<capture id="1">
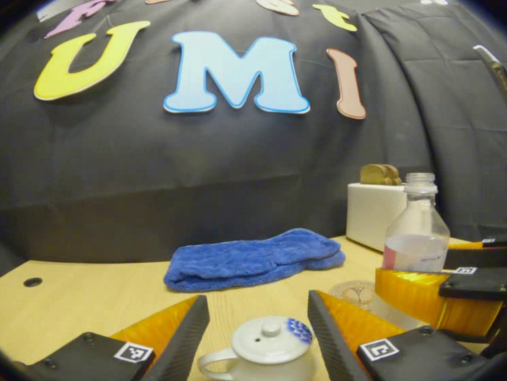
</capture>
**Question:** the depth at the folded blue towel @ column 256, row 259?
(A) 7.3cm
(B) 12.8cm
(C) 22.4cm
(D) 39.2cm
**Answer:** D

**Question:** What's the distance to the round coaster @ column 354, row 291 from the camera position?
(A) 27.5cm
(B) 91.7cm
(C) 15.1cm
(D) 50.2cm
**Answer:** A

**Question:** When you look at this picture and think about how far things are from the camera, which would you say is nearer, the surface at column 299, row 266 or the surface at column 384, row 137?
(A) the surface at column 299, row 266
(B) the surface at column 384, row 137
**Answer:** A

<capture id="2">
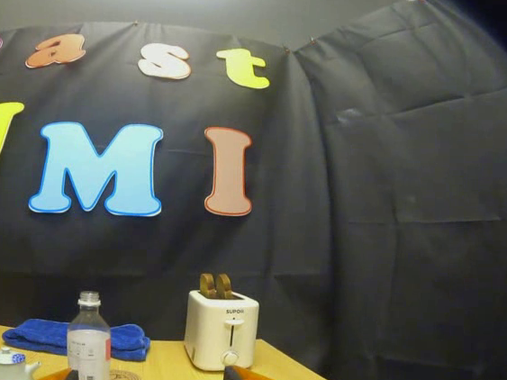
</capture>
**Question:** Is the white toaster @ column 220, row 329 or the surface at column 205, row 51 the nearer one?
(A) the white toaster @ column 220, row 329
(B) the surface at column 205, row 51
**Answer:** A

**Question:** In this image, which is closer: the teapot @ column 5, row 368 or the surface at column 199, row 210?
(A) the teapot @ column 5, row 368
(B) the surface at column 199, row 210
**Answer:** A

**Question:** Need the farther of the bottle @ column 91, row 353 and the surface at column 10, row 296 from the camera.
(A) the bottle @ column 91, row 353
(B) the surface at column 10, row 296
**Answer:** B

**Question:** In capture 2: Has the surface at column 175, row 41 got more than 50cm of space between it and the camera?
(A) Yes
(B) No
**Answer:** A

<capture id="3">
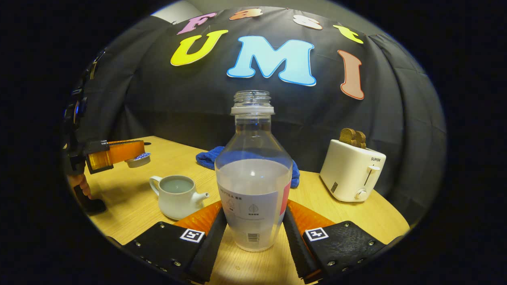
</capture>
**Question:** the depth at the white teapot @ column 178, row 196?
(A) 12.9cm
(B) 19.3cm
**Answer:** A

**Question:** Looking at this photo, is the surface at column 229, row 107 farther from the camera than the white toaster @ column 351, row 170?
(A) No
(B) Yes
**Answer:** B

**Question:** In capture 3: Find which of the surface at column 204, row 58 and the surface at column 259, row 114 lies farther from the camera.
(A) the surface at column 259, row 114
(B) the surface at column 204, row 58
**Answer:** B

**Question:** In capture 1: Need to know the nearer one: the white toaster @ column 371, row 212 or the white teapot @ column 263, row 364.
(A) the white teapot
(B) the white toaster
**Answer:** A

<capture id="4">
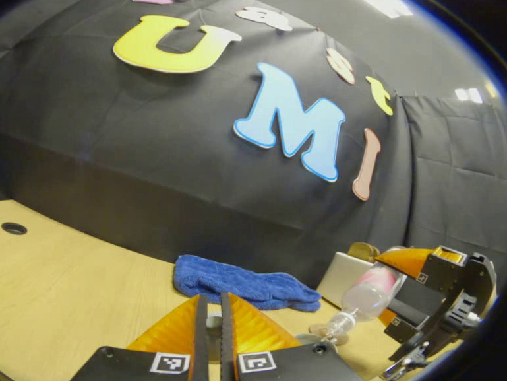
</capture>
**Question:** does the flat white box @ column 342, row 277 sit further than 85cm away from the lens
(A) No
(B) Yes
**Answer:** A

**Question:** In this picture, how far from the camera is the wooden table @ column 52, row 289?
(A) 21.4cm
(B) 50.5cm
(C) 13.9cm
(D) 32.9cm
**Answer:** C

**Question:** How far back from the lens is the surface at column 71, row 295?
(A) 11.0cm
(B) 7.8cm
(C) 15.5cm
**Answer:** C

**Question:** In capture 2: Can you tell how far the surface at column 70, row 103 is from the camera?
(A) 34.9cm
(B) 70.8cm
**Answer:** B

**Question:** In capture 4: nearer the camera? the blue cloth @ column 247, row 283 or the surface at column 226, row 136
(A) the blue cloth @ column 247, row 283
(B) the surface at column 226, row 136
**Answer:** A

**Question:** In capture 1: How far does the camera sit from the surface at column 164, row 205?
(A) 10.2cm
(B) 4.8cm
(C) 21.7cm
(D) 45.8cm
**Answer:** D

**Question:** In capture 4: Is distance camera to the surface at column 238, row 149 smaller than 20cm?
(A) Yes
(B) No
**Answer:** B

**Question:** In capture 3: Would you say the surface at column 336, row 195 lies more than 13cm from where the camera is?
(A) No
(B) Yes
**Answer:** B

